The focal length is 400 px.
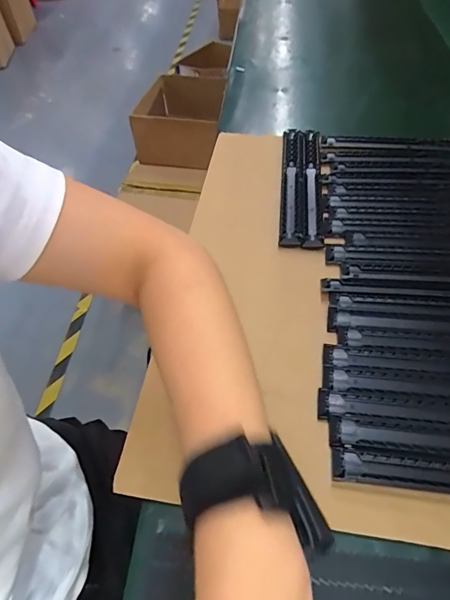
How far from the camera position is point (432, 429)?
1.037ft

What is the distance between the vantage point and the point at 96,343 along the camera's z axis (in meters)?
1.233

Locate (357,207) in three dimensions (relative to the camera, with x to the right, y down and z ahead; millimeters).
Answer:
(158, -110, 483)

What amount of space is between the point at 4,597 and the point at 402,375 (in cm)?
32.7

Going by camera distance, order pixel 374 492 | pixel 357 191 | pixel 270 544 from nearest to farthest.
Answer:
pixel 270 544, pixel 374 492, pixel 357 191

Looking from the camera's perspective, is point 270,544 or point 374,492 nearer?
point 270,544

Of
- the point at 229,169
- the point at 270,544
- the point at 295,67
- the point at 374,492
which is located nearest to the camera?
the point at 270,544

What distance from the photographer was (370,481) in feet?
0.973

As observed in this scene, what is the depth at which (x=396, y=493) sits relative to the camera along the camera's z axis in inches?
11.67

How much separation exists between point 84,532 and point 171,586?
0.113 meters

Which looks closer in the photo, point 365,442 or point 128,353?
point 365,442

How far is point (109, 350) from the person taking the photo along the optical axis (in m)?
1.232

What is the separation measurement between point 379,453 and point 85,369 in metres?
1.067

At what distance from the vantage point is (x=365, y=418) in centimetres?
32.4

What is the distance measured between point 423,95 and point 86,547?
4.113ft

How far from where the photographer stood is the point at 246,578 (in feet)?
0.515

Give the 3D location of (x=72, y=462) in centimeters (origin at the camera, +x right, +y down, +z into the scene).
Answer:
(-14.6, 15.6, 38.7)

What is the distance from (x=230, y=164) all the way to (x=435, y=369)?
0.427 meters

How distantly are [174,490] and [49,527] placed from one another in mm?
116

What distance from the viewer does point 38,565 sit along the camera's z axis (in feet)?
0.995

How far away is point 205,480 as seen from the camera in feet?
0.604

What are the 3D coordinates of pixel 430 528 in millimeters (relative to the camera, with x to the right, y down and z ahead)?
(144, 160, 283)

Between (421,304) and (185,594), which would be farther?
(421,304)
